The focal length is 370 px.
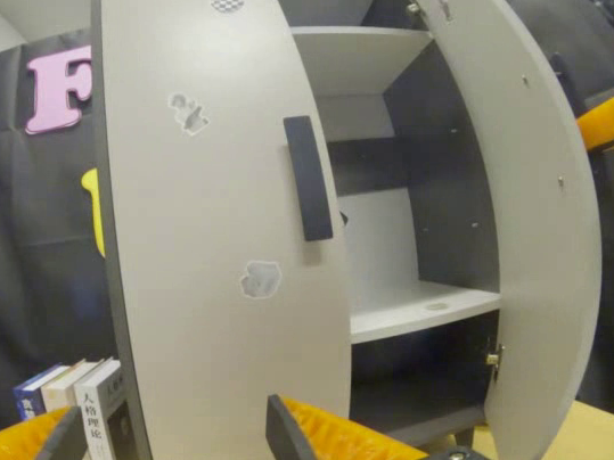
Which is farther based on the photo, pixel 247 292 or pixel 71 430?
pixel 247 292

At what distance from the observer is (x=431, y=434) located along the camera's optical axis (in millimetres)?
458

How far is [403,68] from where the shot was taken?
611 millimetres

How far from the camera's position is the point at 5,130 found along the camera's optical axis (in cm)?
76.3

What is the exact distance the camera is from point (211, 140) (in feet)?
1.298

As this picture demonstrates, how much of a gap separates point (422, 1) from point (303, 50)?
239 mm

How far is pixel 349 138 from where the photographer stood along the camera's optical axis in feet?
2.380

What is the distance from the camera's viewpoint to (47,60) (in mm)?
825

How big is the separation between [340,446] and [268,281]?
0.981 ft

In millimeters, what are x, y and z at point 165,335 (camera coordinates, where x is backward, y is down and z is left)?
(-377, 139, 154)

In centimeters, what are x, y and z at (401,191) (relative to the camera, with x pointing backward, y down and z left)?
(-73.9, -8.6, -20.1)

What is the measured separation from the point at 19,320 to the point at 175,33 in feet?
3.025

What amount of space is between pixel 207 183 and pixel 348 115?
17.49 inches

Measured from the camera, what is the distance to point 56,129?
2.711 feet

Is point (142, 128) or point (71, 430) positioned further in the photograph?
point (142, 128)

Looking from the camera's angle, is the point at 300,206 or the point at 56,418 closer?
the point at 56,418

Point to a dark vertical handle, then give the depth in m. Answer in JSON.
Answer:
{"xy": [308, 178], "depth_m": 0.372}

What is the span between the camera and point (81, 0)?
161.7cm
